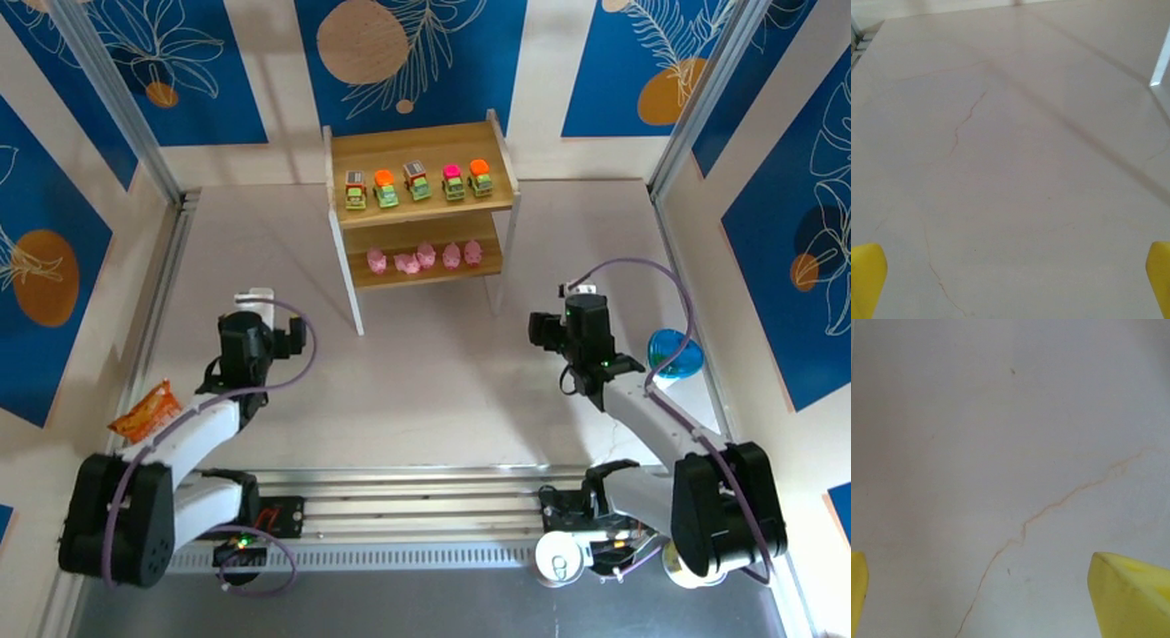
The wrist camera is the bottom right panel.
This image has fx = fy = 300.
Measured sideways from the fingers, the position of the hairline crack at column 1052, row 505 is 49 mm to the right.
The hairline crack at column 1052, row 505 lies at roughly 197 mm from the camera.
